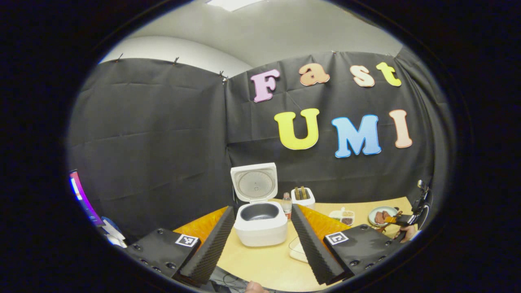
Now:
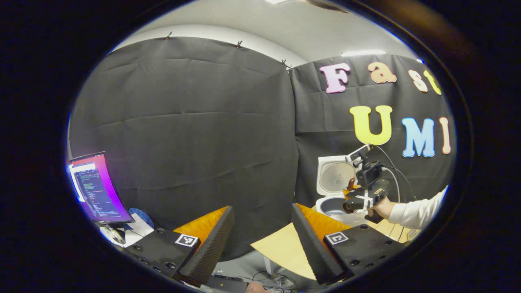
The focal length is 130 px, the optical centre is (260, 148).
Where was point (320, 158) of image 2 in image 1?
[232, 169]
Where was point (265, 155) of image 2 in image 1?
[195, 167]
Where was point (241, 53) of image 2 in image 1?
[176, 70]
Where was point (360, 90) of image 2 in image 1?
[287, 96]
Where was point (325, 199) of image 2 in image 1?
[248, 205]
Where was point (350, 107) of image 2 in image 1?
[275, 114]
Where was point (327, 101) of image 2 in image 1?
[254, 110]
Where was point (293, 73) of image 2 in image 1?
[227, 84]
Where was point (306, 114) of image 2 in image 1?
[236, 125]
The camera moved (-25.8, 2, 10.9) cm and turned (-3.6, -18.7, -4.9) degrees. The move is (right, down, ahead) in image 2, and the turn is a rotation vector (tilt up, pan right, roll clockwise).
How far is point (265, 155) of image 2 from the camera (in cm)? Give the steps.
Same point in image 1: (195, 167)
Lens distortion: too large to triangulate
Depth by eye ≈ 103.1 cm
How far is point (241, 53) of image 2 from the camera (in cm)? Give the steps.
Same point in image 1: (176, 70)
Lens distortion: too large to triangulate
Depth by eye ≈ 88.1 cm
